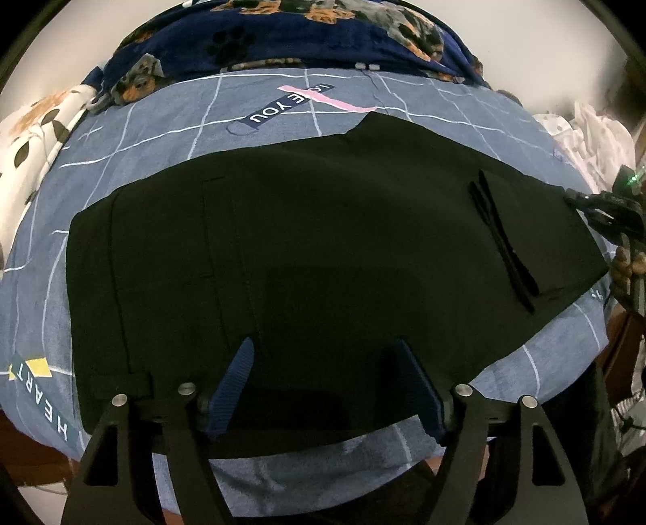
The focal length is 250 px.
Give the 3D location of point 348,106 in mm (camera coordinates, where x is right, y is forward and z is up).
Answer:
(29, 246, 196)

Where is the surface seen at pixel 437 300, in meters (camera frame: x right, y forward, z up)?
(0.068, 0.139, -0.017)

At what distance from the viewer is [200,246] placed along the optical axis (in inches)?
4.92

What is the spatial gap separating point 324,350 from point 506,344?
0.130 m

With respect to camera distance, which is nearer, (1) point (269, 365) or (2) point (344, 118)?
(1) point (269, 365)

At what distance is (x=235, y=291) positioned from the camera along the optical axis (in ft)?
0.401

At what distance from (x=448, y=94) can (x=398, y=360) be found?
45.9cm

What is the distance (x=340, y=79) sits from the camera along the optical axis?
0.283 meters

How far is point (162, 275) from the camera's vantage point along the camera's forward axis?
0.116m

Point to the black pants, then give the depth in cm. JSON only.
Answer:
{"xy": [323, 250], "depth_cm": 13.7}

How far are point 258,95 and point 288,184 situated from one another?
0.658 feet

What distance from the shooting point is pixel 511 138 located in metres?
0.295

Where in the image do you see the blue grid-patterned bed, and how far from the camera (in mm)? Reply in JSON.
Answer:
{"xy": [169, 120], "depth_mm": 214}

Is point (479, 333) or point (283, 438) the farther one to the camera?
point (479, 333)

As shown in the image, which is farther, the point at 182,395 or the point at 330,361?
the point at 330,361

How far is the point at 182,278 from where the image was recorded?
11.9 centimetres

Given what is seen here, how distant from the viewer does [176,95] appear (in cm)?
23.2

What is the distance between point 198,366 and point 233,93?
31.3cm

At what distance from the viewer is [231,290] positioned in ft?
0.400

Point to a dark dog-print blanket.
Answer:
(323, 36)
